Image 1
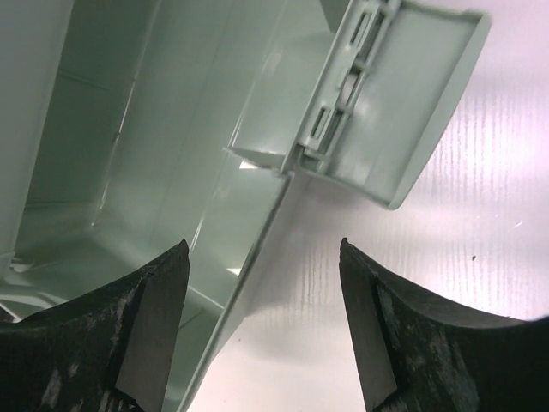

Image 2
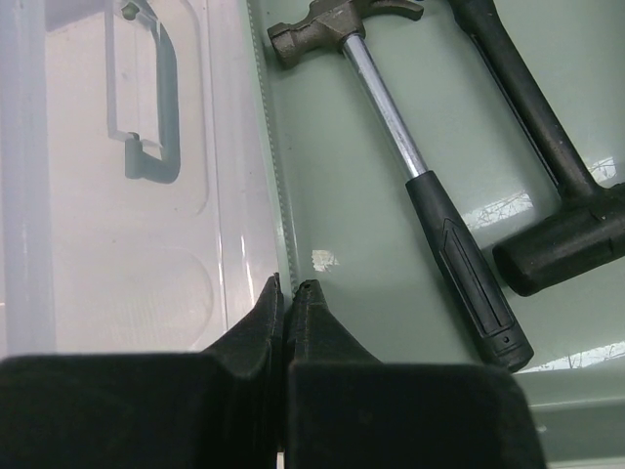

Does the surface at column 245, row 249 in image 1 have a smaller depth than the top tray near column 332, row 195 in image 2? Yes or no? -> no
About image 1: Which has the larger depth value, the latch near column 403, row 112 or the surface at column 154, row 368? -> the latch near column 403, row 112
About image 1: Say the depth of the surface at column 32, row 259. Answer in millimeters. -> 267 millimeters
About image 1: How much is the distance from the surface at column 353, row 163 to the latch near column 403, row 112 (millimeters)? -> 31 millimeters
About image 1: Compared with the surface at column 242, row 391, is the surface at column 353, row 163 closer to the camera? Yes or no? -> yes
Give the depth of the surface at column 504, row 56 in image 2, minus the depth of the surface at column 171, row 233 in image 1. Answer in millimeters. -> -144 millimeters
